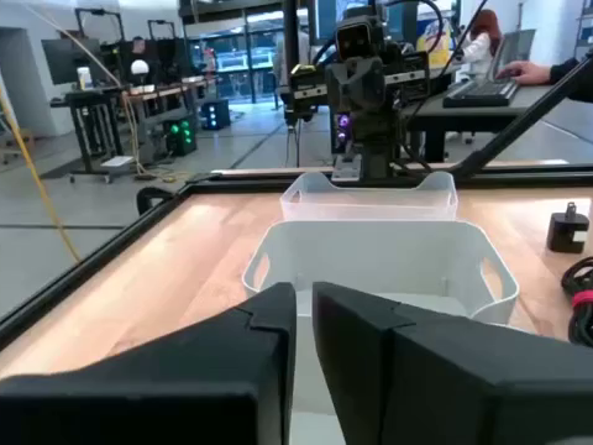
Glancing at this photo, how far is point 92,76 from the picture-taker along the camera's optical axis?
11.853ft

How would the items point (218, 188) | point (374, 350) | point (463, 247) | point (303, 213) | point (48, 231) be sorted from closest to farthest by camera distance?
point (374, 350)
point (463, 247)
point (303, 213)
point (218, 188)
point (48, 231)

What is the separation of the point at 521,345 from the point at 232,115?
5097 millimetres

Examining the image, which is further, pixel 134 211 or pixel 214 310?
pixel 134 211

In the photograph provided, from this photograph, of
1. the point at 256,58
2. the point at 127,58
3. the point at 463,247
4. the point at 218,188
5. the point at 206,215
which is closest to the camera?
the point at 463,247

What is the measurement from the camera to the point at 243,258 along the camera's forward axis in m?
0.517

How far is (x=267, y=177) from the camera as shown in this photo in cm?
80.3

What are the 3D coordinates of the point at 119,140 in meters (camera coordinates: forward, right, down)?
(3.984, -1.831, -0.849)

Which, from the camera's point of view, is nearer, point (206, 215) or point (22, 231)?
point (206, 215)

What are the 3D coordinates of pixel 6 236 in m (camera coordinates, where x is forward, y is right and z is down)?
(2.717, -2.108, 0.103)

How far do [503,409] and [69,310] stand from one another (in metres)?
0.479

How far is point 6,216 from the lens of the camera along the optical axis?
10.155 ft

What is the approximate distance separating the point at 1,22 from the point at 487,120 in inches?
227.39

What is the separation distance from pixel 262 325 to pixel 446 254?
0.350m

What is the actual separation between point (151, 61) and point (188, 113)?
2.161 ft

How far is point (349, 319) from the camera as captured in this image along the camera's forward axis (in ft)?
0.237

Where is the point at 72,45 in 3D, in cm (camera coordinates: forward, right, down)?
(349.7, -205.9, -163.1)

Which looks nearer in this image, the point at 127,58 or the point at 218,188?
the point at 218,188

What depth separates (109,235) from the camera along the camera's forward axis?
8.596ft

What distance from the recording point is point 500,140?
68.1 centimetres

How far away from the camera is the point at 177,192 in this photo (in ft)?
2.444

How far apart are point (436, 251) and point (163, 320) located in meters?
0.277

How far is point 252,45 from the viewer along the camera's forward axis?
4593 mm
